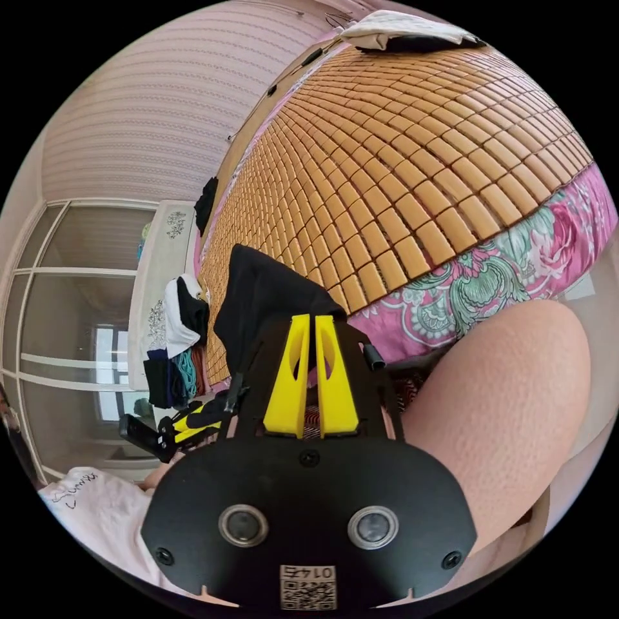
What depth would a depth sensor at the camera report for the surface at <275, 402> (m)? Approx. 0.065 m
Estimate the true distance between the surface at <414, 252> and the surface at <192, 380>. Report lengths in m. Approx. 0.948 m
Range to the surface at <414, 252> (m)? Approx. 0.135 m
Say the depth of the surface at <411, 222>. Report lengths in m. Approx. 0.135 m
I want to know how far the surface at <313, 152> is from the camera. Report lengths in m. Approx. 0.234 m
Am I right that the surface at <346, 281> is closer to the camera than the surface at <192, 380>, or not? Yes
